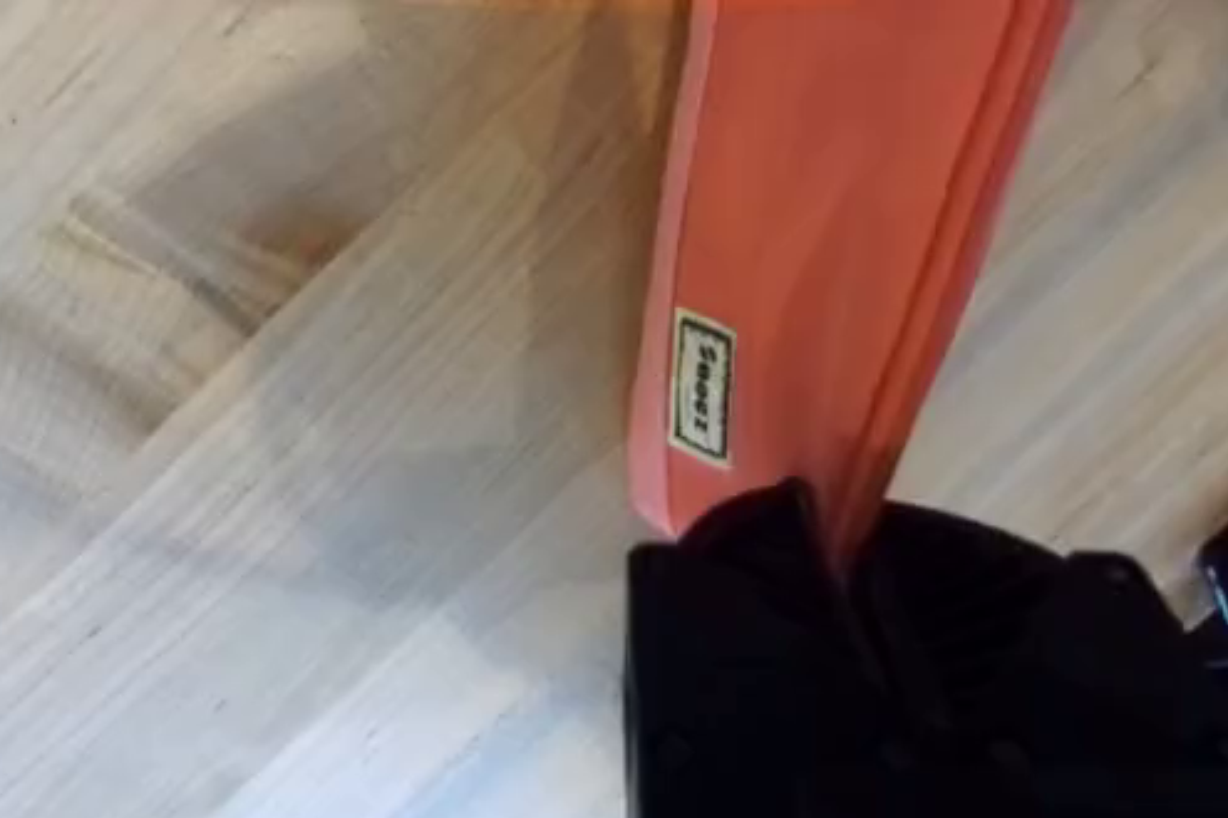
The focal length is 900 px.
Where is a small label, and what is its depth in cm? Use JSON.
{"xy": [703, 343], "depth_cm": 20.8}
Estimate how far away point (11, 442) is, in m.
0.211
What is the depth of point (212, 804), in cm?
27.0
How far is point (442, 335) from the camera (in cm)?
23.3
